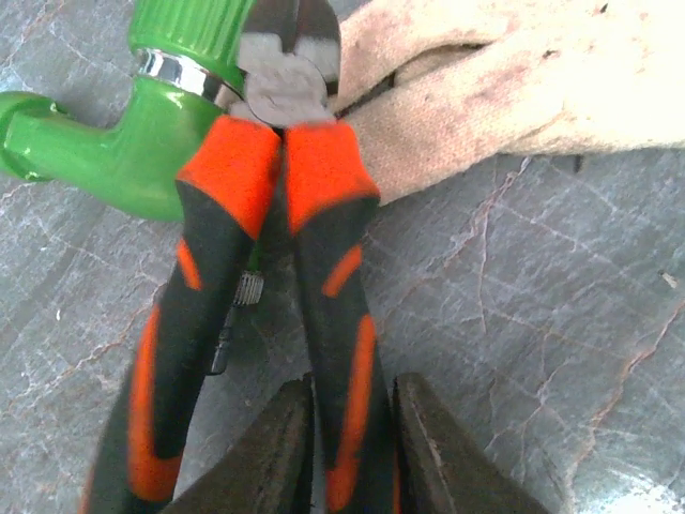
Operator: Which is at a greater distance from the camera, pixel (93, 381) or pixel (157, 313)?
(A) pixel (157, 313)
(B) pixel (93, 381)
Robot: (B) pixel (93, 381)
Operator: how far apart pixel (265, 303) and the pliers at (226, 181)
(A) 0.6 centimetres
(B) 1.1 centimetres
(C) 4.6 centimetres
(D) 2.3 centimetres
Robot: (C) 4.6 centimetres
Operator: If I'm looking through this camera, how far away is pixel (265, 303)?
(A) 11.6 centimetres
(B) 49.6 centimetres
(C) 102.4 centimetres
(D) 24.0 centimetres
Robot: (A) 11.6 centimetres
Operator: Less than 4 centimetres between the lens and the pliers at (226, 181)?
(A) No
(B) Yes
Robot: (A) No
